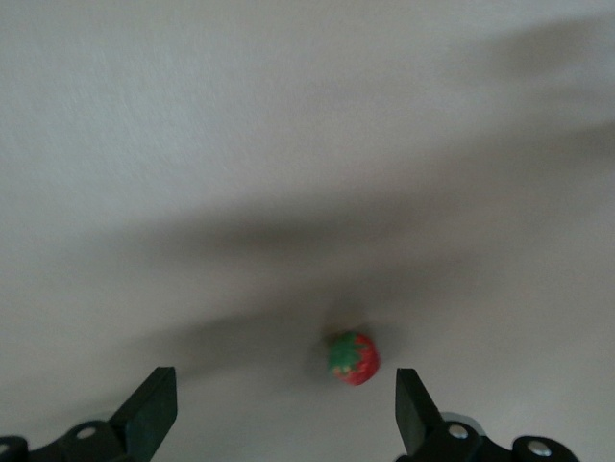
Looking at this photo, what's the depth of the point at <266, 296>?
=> 23 cm
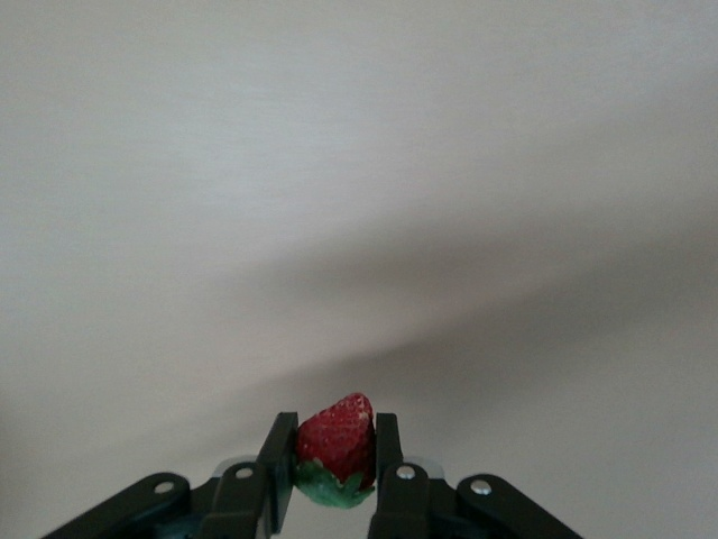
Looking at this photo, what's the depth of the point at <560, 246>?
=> 23 cm
